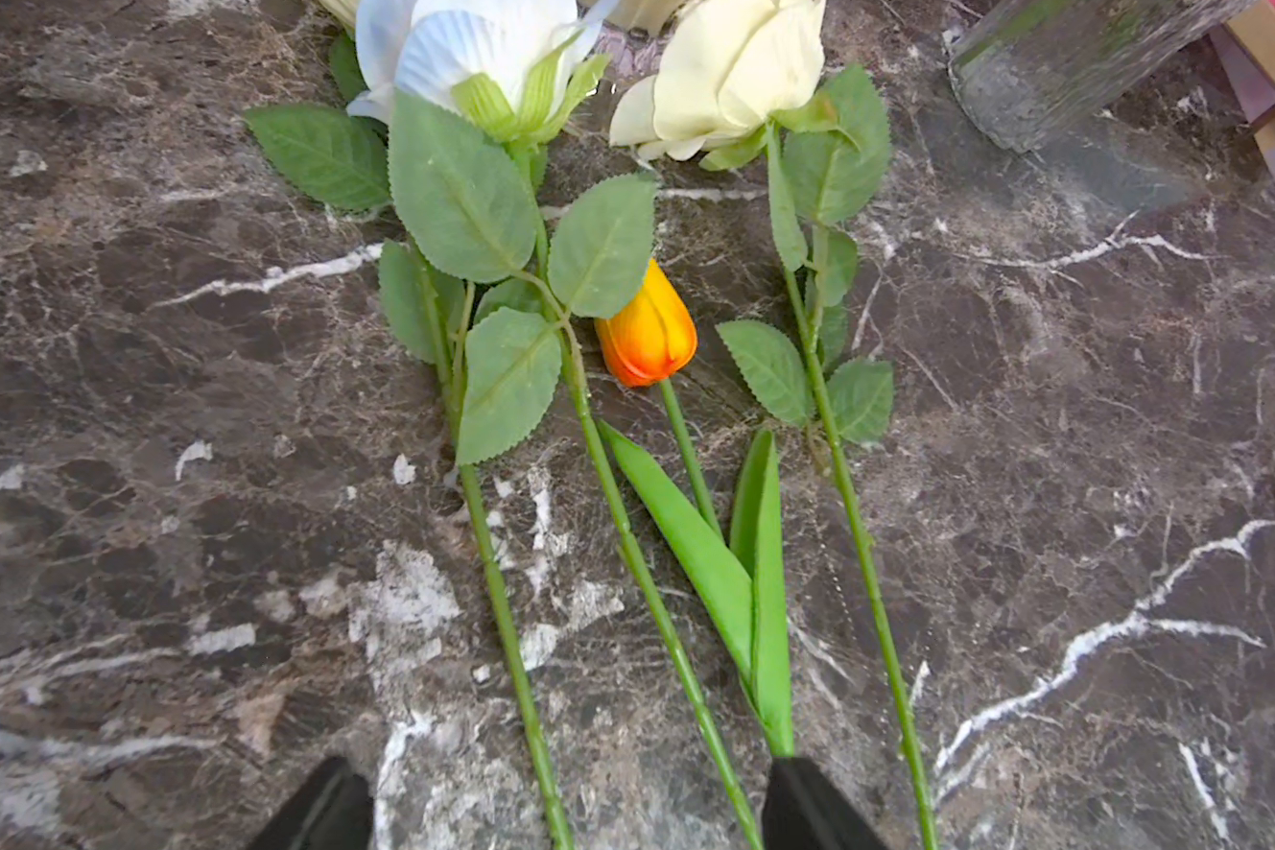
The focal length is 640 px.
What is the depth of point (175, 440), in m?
0.194
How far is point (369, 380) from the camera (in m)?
0.218
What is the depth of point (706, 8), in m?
0.238
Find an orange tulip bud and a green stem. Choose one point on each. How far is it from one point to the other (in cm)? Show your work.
Orange tulip bud: pixel (649, 337), depth ≈ 22.0 cm
Green stem: pixel (674, 413), depth ≈ 23.4 cm
Gap across the image ≈ 2.6 cm
Depth gap = 23.4 - 22.0 = 1.4 cm
Straight-line distance = √(gap across the image² + depth gap²) = √(2.6² + 1.4²) = 3.0 cm
